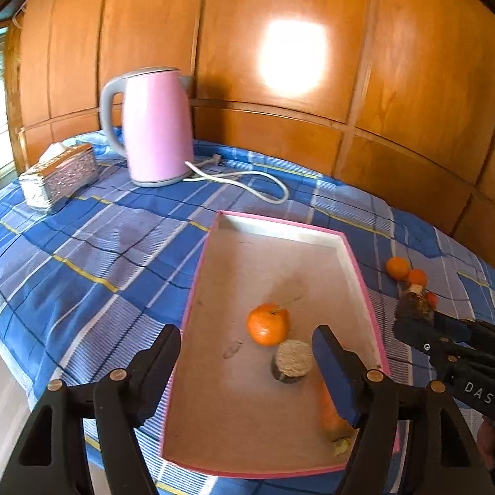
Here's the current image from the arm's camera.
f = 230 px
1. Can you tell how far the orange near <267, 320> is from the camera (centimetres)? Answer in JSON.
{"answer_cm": 19.8}
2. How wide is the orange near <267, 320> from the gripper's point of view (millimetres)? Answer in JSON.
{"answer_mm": 37}
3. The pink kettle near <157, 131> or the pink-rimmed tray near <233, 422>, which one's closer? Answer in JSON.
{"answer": "pink-rimmed tray"}
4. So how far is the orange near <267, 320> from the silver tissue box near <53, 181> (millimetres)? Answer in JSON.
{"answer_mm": 470}
